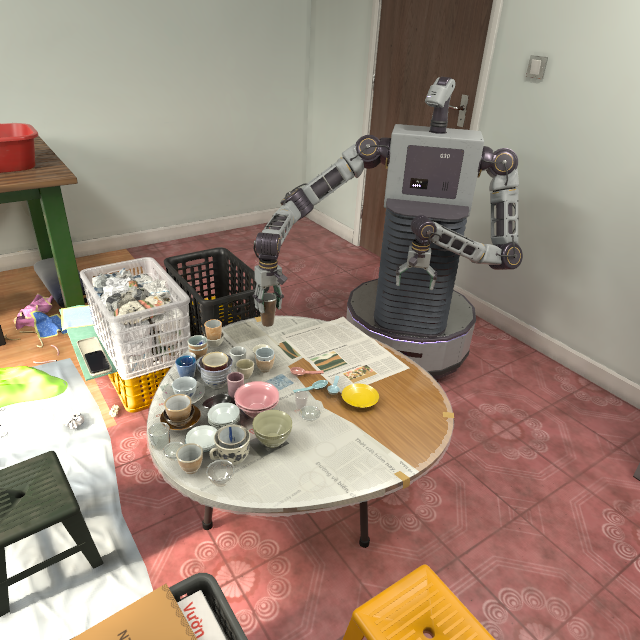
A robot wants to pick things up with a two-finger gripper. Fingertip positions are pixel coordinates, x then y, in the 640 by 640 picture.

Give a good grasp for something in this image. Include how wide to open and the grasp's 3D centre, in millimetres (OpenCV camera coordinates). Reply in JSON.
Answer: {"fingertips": [[173, 464], [207, 458]], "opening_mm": 87, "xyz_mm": [-339, 369, 1377]}

